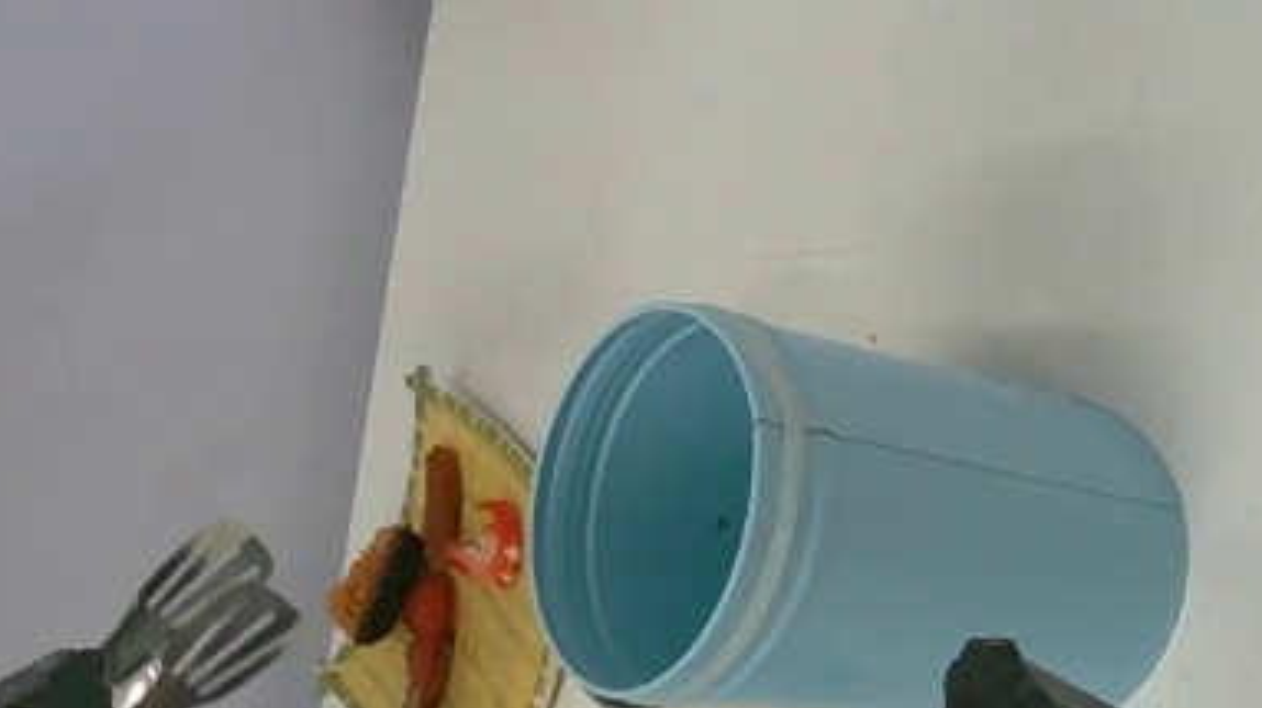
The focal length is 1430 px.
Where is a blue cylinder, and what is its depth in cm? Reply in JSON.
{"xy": [828, 512], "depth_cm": 33.3}
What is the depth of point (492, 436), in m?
0.758
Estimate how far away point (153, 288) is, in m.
0.909
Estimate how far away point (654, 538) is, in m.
0.430
